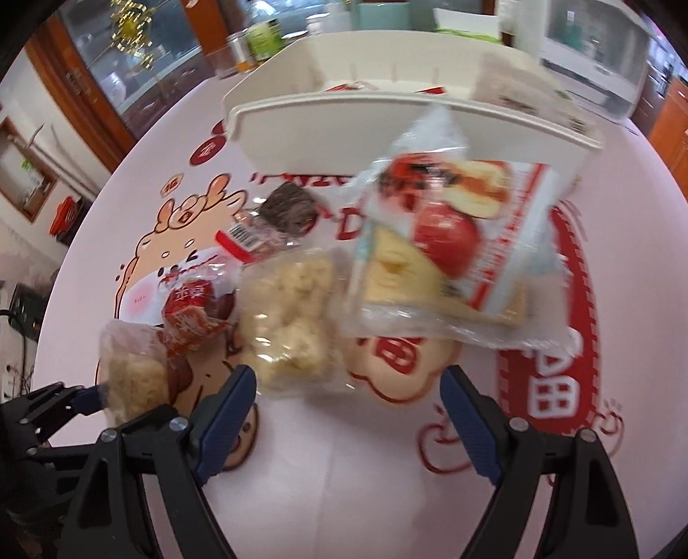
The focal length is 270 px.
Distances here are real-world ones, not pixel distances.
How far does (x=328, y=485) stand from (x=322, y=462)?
1.6 centimetres

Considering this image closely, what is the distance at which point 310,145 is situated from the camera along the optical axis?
199mm

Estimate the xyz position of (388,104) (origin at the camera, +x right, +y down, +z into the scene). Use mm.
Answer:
(28, -113, 147)

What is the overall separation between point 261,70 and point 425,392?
1.074 ft

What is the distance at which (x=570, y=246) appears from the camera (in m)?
0.169

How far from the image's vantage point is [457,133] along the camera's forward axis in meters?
0.133

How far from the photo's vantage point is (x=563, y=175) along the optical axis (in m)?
0.148

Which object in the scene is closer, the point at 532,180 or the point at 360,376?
the point at 532,180

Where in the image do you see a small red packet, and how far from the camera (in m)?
(191, 317), 0.158 m

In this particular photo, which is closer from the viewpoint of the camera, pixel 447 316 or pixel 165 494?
pixel 165 494

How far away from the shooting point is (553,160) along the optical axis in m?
0.140

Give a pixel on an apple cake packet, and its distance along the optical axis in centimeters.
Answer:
[454, 250], 12.3 centimeters

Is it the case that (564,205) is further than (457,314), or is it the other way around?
(564,205)

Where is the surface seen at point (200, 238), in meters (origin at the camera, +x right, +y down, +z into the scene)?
(-0.134, -0.039, 0.228)

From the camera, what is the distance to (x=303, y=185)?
0.234m

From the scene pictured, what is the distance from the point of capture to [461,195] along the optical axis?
117 millimetres

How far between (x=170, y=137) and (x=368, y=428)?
0.525 metres

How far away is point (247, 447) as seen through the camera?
143 mm

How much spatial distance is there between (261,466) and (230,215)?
20.9cm
